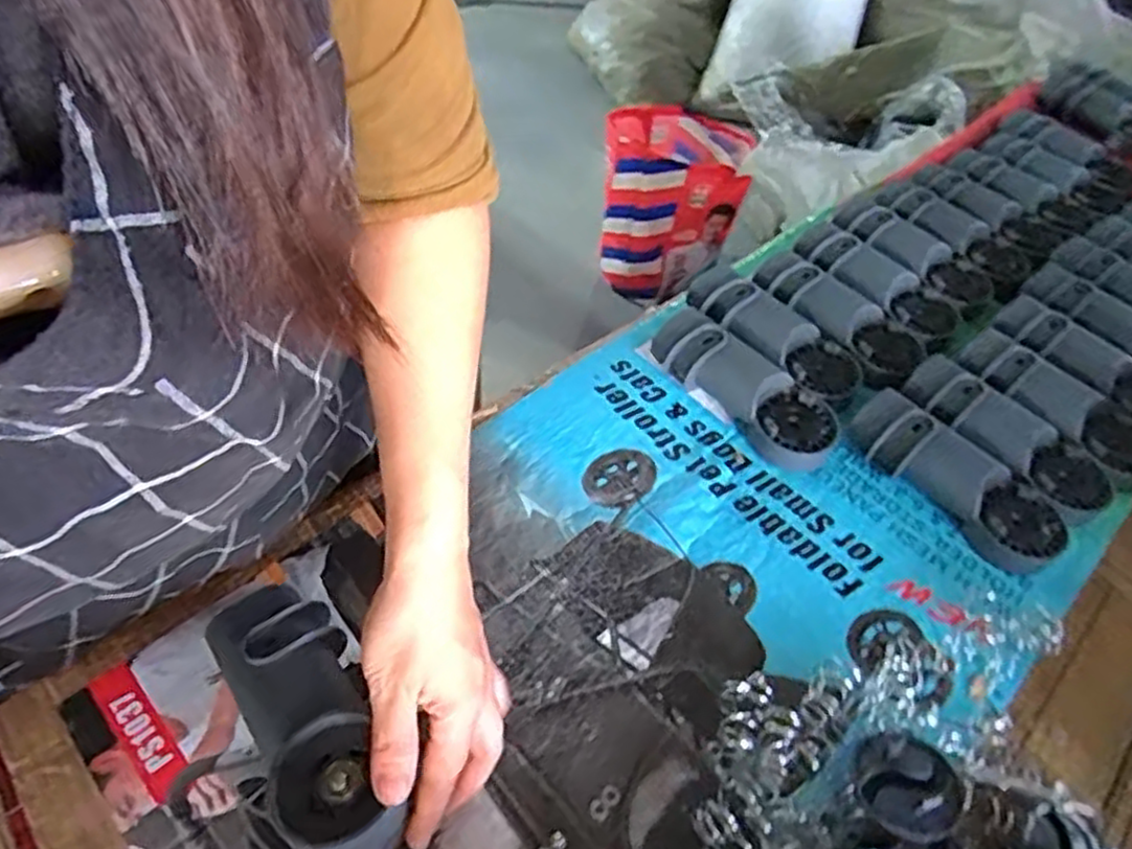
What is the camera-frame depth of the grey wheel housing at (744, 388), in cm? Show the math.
Opposite edges: (662, 325), (826, 455)
Actual size parallel to the image plane ≈ 16.9 cm
Size in pixels = sqrt((826 - 662)^2 + (455 - 325)^2) = 209 px
Focal length ≈ 760 px
Depth = focal length * actual size / size in pixels = 760 * 16.9 / 209 = 61.5 cm
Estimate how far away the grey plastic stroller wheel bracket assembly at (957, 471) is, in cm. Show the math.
Opposite edges: (862, 407), (1053, 559)
Actual size parallel to the image plane ≈ 18.3 cm
Size in pixels = sqrt((1053 - 862)^2 + (559 - 407)^2) = 244 px
Depth = focal length * actual size / size in pixels = 760 * 18.3 / 244 = 57.0 cm
